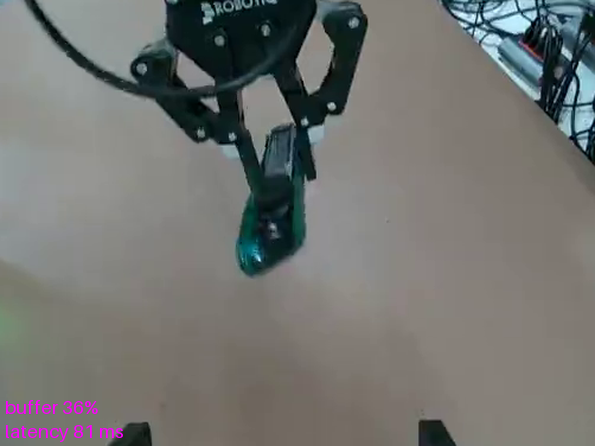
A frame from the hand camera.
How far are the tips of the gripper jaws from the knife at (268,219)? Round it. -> about 0.14 m
